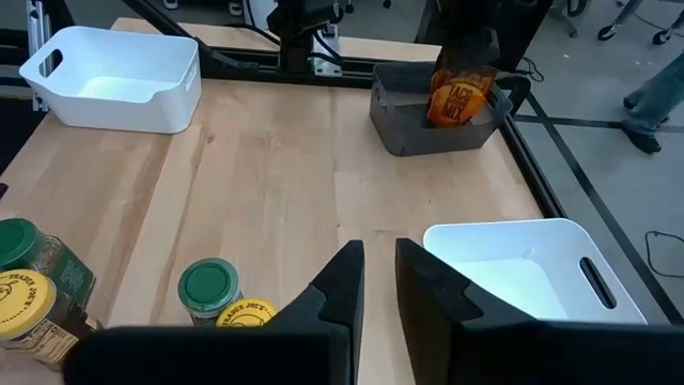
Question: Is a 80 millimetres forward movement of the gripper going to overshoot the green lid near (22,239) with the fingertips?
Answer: no

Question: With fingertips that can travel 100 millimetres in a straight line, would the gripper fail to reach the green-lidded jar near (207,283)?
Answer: yes

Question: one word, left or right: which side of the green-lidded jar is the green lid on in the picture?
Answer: left

